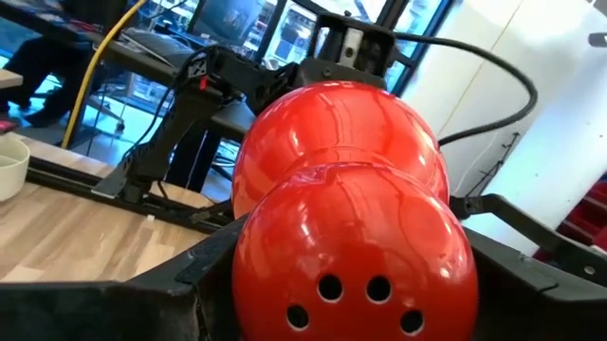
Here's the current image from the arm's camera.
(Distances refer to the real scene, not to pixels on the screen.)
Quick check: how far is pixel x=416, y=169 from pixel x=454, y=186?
~277.9 cm
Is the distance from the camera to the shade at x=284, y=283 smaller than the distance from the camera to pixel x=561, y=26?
yes
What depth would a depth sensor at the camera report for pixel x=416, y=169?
~10.2 cm
